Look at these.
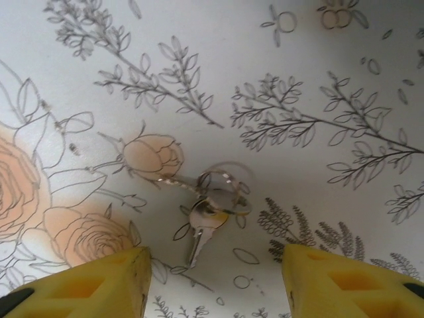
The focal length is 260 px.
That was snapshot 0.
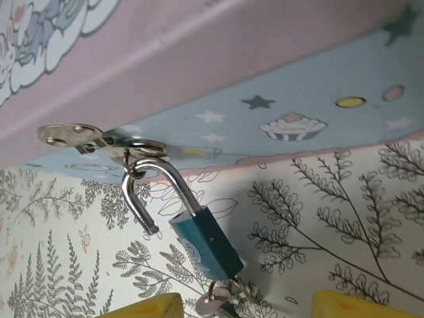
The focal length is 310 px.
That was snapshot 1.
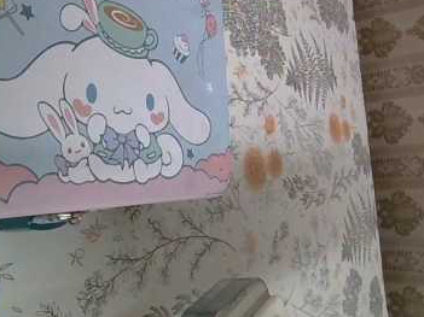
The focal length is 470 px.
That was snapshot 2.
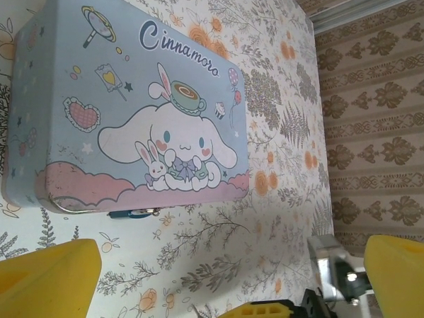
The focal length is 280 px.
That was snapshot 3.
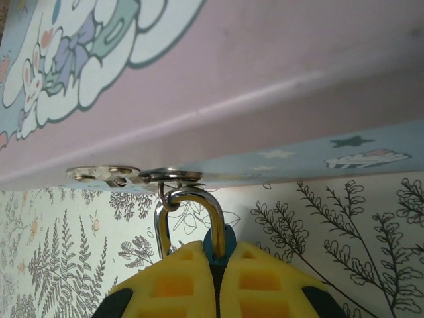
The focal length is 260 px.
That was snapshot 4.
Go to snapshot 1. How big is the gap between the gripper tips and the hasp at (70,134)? approximately 2.7 inches
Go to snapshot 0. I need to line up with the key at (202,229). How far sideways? 0.2 inches to the left
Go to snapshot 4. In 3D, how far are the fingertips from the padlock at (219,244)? approximately 0.5 inches
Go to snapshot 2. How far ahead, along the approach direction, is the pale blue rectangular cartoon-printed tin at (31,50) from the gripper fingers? approximately 3.6 inches
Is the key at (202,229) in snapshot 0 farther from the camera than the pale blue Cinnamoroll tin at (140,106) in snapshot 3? no
